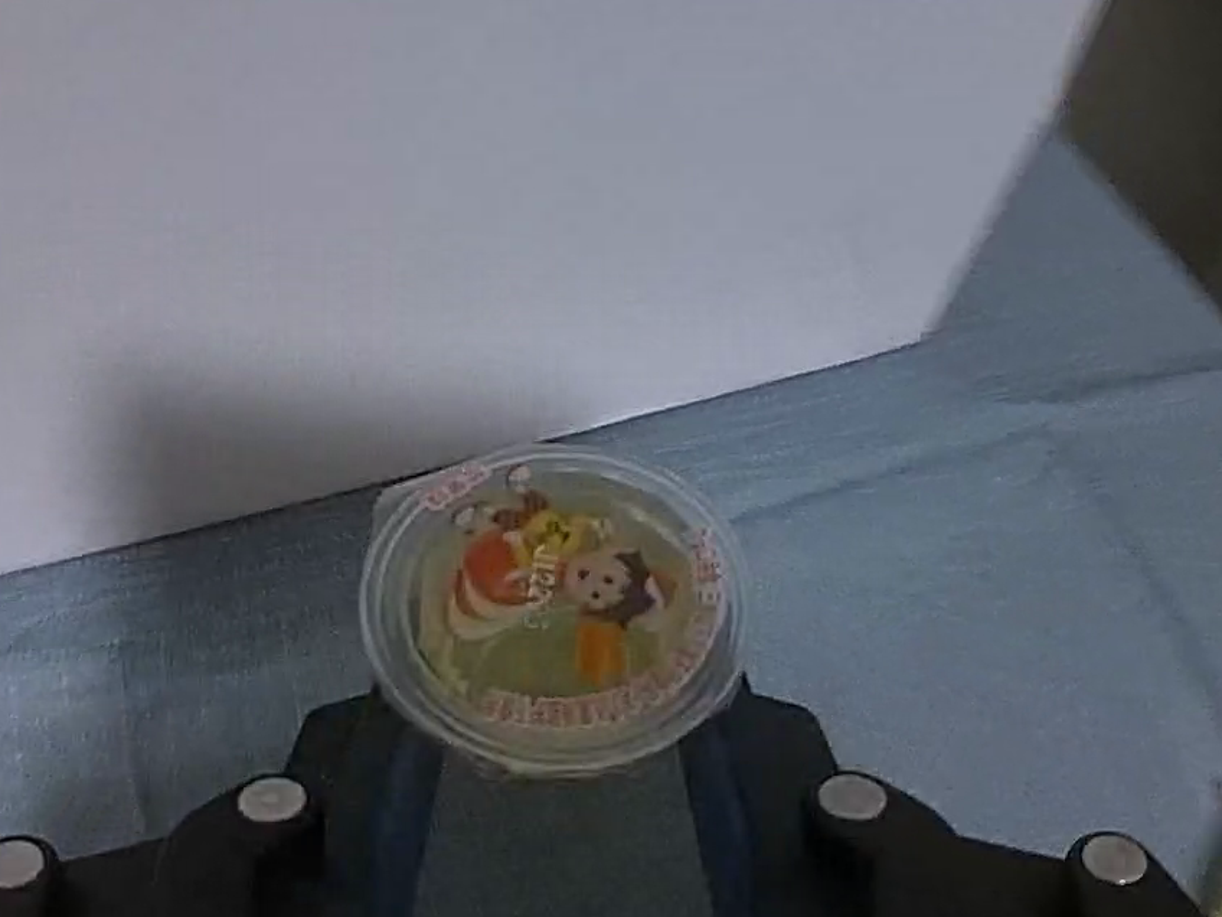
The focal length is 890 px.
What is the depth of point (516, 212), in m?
0.126
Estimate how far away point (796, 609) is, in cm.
16.8
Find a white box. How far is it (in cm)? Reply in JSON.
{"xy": [291, 212], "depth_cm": 11.0}
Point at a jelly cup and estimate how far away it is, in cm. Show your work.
Position in the image: (554, 609)
Opposite edges: (360, 619), (738, 608)
Size in the image = √((738 − 360)² + (619 − 608)²) = 378 px
Real size ≈ 4.6 cm
Distance = focal length × real size ÷ size in the image = 890 × 4.6 ÷ 378 = 10.8 cm
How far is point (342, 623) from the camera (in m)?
0.154
